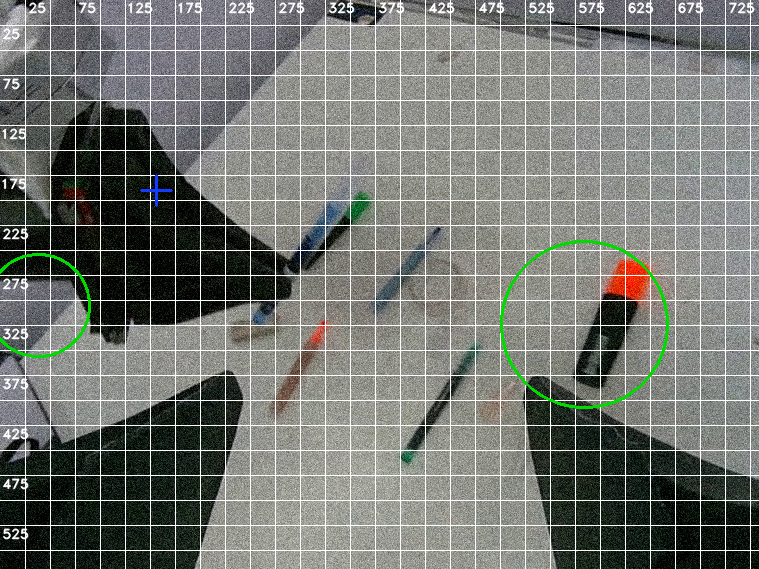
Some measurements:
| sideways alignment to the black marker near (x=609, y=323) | Right by 16.4 centimetres. |
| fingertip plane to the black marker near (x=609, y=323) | 17.6 centimetres. |
